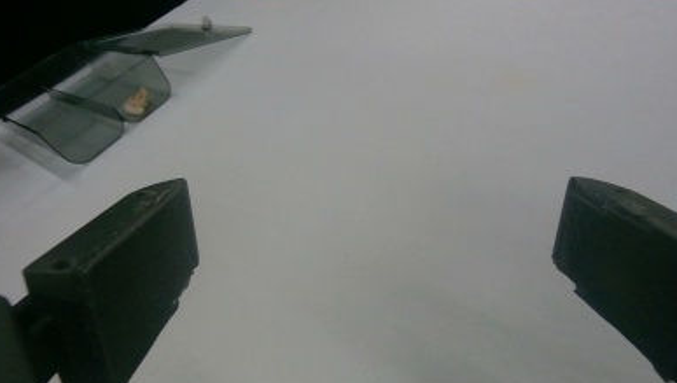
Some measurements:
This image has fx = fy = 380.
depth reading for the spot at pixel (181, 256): 8 cm
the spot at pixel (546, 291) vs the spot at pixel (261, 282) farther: the spot at pixel (261, 282)
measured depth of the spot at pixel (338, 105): 30 cm
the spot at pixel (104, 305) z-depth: 6 cm
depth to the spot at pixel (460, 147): 23 cm
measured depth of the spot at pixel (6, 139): 44 cm
